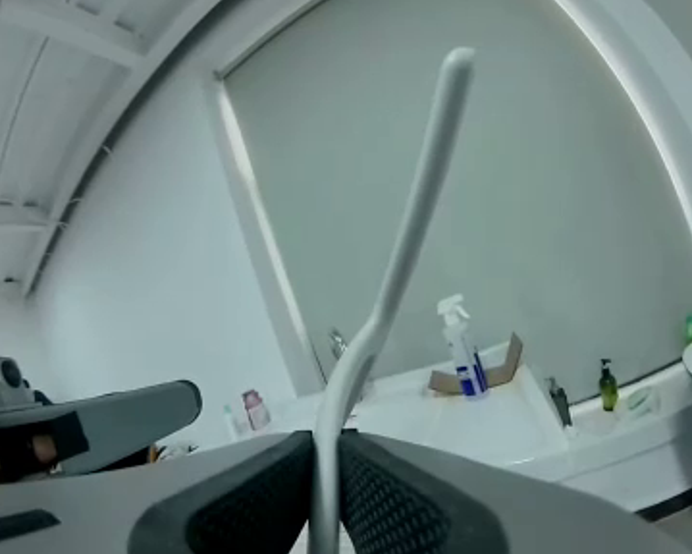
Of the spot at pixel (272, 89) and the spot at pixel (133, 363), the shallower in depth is the spot at pixel (272, 89).
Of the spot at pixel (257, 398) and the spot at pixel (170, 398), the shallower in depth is the spot at pixel (170, 398).
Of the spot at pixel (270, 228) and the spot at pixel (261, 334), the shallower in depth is the spot at pixel (261, 334).
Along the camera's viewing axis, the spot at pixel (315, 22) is one hundred seventeen centimetres out.
